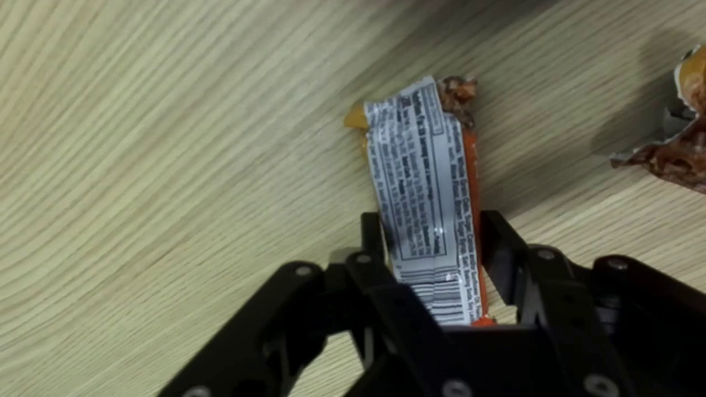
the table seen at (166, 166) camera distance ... 190 millimetres
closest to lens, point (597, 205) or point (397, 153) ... point (397, 153)
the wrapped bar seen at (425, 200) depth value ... 150 millimetres
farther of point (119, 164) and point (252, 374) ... point (119, 164)
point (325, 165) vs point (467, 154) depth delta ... 36 millimetres
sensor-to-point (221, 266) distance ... 216 millimetres
